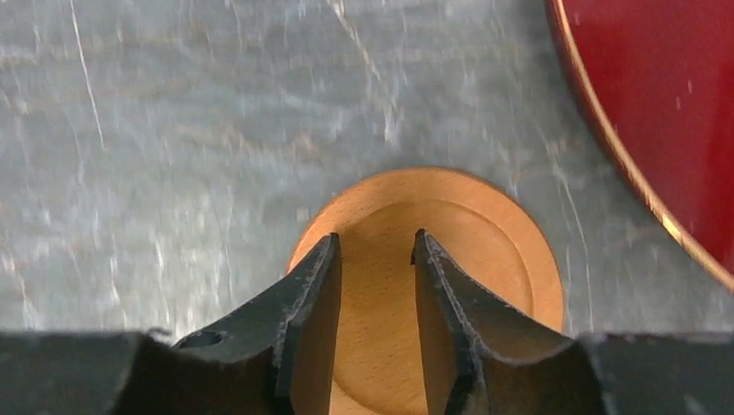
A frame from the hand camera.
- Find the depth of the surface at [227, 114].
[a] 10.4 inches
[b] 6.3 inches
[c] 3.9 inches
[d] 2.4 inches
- [b] 6.3 inches
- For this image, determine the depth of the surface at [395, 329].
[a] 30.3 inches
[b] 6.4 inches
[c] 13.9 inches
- [b] 6.4 inches
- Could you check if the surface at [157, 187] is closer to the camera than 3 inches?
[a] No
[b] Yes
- [a] No
